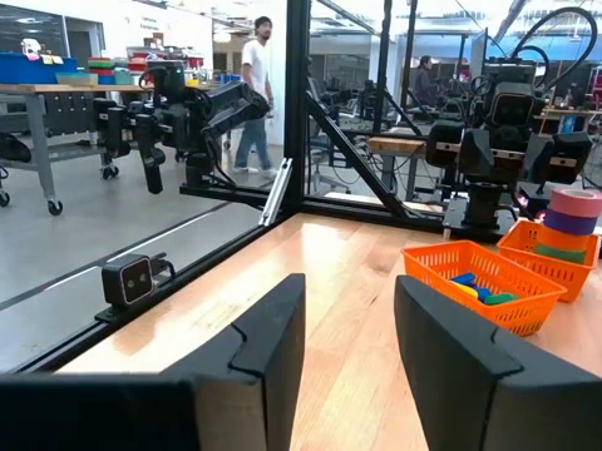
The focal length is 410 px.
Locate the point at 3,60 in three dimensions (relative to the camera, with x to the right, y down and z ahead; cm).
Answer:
(-170.3, -94.4, 238.6)

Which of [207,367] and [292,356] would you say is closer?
[207,367]

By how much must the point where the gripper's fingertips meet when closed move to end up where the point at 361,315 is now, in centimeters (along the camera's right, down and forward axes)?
(5.4, 8.4, 35.4)

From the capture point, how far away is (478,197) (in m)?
0.684

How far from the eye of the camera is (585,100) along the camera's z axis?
3.840m

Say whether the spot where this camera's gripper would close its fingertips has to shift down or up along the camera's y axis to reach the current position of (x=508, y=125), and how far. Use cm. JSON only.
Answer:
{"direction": "up", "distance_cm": 15.2}

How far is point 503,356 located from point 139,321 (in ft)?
1.450

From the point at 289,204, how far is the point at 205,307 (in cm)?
38.1

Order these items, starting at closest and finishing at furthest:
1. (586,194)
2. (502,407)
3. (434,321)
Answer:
(502,407)
(434,321)
(586,194)

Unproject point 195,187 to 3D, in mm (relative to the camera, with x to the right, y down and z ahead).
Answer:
(-228, -82, 888)

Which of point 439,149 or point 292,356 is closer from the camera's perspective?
point 292,356

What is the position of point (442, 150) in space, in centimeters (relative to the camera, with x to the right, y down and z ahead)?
(19.7, -10.4, 55.7)

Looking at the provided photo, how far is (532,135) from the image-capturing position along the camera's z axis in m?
0.512

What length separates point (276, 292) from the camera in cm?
9.1

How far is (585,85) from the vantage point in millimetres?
3844

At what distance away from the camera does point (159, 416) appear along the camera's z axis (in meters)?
0.034

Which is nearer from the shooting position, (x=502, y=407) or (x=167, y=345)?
(x=502, y=407)

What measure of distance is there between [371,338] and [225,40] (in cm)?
459.7

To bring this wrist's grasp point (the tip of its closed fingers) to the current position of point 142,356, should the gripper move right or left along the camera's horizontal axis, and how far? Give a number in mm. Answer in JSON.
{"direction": "left", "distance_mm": 164}

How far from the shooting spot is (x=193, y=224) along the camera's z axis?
9.029 ft

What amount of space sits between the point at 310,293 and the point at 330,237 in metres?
0.197

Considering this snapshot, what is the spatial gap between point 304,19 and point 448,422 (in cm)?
76.8

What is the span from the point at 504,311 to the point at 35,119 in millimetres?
3151

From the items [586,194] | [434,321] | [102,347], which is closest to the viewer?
[434,321]

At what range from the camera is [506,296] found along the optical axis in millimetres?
463

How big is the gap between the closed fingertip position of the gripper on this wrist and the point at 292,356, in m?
0.033

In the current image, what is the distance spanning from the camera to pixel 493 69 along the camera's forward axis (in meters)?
0.554
